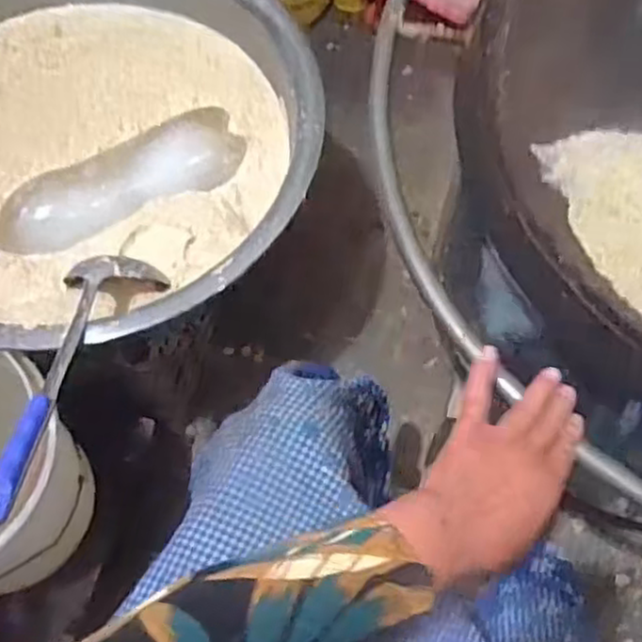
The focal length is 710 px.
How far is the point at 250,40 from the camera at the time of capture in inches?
41.95

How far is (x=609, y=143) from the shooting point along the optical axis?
1.949 feet

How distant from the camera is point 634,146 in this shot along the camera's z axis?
1.946 ft

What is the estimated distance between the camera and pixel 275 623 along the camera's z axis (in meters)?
0.321

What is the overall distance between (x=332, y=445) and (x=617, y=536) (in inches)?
25.18

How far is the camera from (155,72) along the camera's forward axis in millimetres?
922

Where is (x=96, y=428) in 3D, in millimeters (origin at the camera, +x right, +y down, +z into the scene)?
(-265, 133, 845)

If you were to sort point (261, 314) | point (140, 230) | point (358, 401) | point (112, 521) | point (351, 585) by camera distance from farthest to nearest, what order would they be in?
1. point (261, 314)
2. point (112, 521)
3. point (140, 230)
4. point (358, 401)
5. point (351, 585)

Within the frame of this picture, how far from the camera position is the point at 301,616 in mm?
330

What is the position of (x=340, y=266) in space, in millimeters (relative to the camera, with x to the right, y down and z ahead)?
(33, -77, 1156)

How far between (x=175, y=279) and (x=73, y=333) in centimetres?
15.6

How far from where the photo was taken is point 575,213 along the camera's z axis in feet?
1.863

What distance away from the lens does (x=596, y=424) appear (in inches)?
25.36

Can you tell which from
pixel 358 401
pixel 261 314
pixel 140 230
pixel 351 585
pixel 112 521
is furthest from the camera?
pixel 261 314

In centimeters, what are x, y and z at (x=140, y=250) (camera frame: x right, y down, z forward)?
(-19.5, -7.0, 80.5)

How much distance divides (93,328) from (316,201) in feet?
1.672

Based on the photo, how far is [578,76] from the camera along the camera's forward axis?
2.077ft

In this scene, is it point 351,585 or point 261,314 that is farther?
point 261,314

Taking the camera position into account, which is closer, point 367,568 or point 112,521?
point 367,568

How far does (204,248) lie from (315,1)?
724 millimetres

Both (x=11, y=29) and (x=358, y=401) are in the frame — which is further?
(x=11, y=29)

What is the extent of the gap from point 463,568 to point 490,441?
9.1 centimetres

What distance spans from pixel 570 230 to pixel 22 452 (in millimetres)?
463
